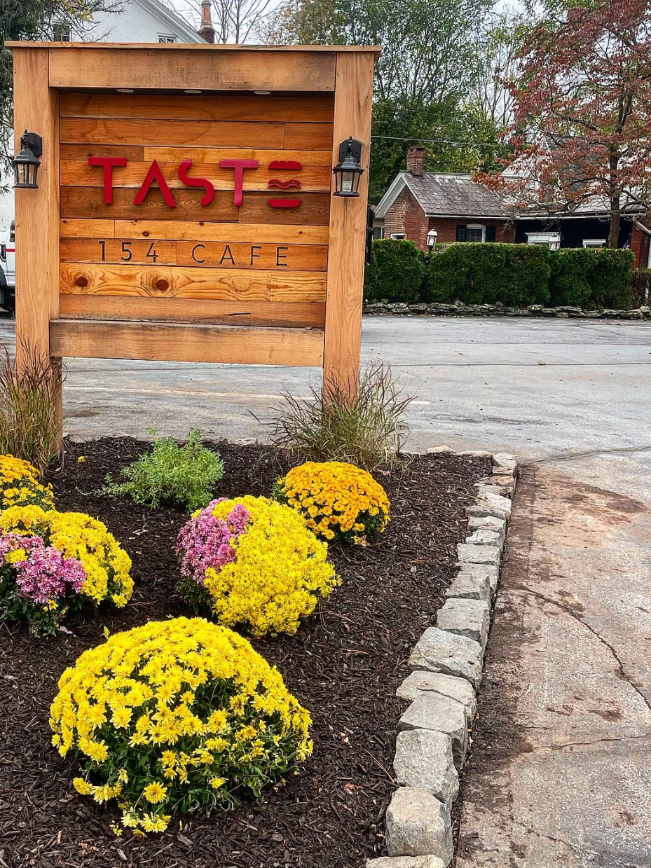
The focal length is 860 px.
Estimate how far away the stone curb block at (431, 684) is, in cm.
287.1
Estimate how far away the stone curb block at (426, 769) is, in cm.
243.9
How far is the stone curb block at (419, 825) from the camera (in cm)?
215.0
